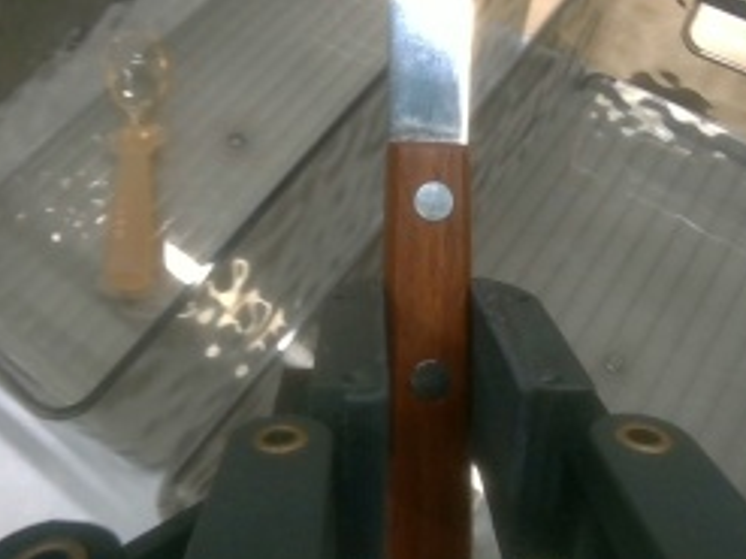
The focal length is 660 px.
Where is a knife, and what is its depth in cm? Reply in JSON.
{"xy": [427, 228], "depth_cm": 9.4}
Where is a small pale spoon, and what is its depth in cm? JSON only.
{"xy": [128, 210], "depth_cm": 26.7}
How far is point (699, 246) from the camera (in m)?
0.260
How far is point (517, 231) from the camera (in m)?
0.267
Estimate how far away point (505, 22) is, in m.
0.282
